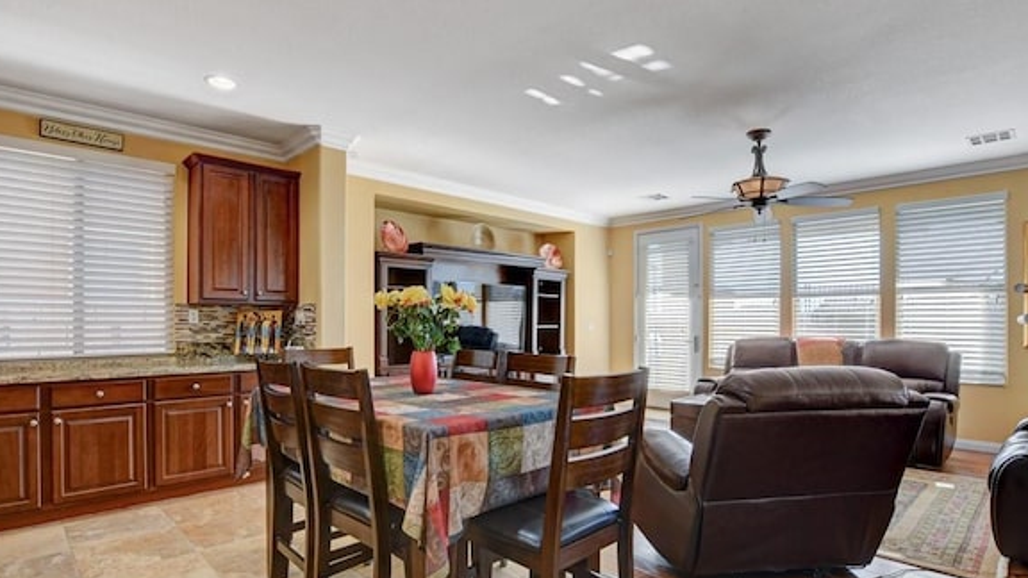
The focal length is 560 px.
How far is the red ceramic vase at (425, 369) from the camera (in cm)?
239.6
